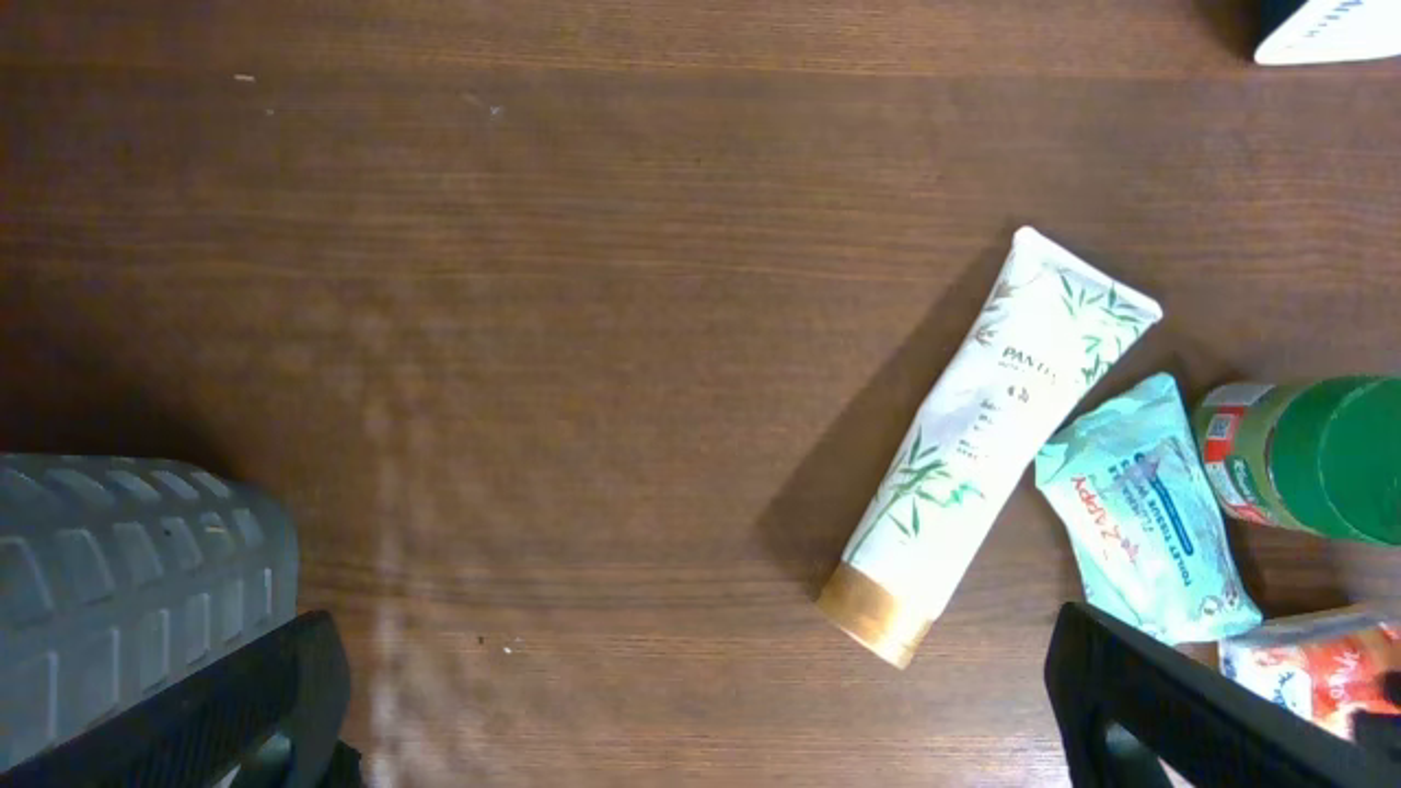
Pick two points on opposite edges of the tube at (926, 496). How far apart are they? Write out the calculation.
Actual size ~ 21.0 cm
Endpoints: (834, 623), (1093, 268)
Size in pixels = sqrt((1093 - 834)**2 + (623 - 268)**2) = 439 px
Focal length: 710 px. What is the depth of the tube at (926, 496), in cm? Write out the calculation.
Depth = focal length * actual size / size in pixels = 710 * 21.0 / 439 = 34.0 cm
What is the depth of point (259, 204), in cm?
35.5
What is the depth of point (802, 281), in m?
0.36
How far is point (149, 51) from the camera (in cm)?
35.6
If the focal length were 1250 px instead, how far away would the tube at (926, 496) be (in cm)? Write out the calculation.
Depth = focal length * actual size / size in pixels = 1250 * 21.0 / 439 = 59.8 cm
